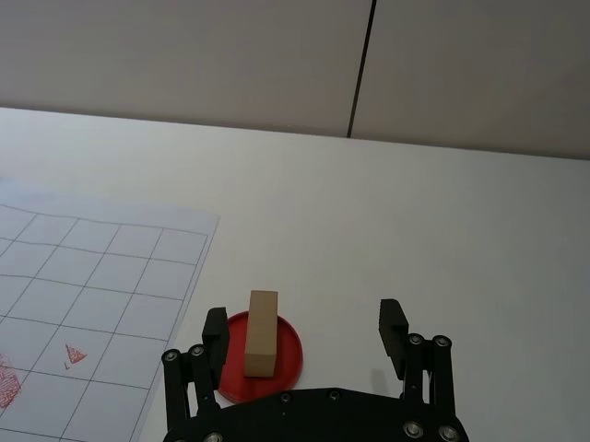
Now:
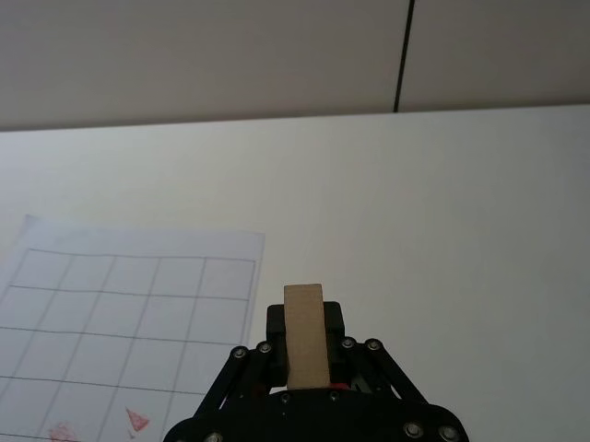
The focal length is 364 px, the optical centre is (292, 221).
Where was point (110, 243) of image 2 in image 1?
[75, 207]
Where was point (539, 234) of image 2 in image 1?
[451, 241]
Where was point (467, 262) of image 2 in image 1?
[391, 256]
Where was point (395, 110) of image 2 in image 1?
[348, 135]
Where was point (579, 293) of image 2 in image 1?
[477, 288]
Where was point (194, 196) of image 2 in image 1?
[161, 179]
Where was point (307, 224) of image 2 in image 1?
[259, 212]
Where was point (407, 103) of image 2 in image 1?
[358, 131]
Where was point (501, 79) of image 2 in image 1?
[433, 121]
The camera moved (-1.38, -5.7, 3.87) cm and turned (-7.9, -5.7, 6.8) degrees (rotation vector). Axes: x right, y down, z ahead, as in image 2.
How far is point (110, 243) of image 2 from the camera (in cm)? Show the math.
Match in image 1: (75, 207)
Lens distortion: small
With the camera's turn undone = (75, 207) rotated by (7.9, 5.7, -6.8) degrees = (117, 181)
Shift in y = 181 - 243 = -62 px
Pixels from centre = 181 - 221 = -40 px
Depth = (focal length * move down - pixels from centre * move ahead) / shift = (364 * (-5.7) - (-40) * 3.87) / (-62) = (-2074.8 - (-154.8)) / (-62) = -1920 / (-62) = 31.0 cm
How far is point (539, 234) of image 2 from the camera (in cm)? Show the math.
Match in image 1: (451, 241)
Lens distortion: small
With the camera's turn undone = (451, 241) rotated by (7.9, 5.7, -6.8) degrees = (496, 168)
Shift in y = 168 - 234 = -66 px
Pixels from centre = 168 - 221 = -53 px
Depth = (focal length * move down - pixels from centre * move ahead) / shift = (364 * (-5.7) - (-53) * 3.87) / (-66) = (-2074.8 - (-205.11)) / (-66) = -1869.69 / (-66) = 28.3 cm
